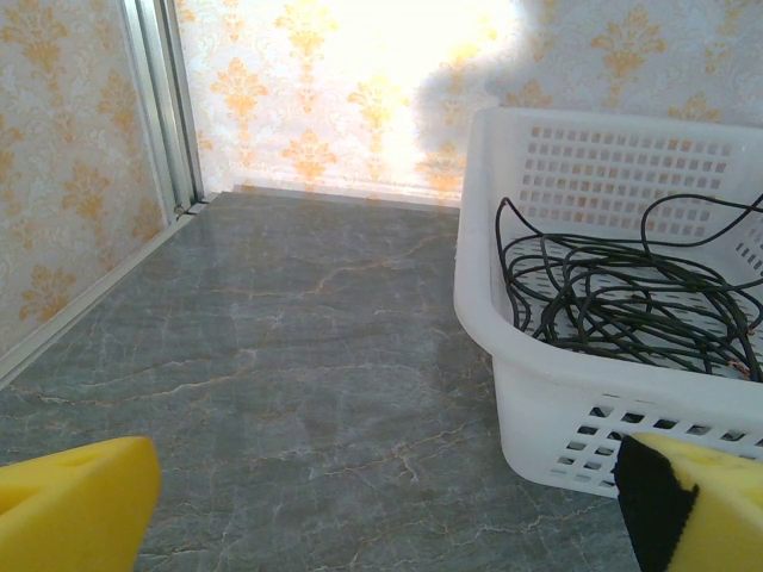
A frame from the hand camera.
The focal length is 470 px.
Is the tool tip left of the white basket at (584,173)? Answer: yes
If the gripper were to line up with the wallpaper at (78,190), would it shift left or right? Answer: Left, as far as I can tell.
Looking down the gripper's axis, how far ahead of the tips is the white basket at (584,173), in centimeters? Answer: 32.8 cm along the approach axis.
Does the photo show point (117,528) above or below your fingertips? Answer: In the photo, point (117,528) is below the fingertips.
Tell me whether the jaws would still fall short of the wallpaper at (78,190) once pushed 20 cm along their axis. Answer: yes
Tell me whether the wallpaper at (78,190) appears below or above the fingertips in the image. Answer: The wallpaper at (78,190) appears above the fingertips in the image.
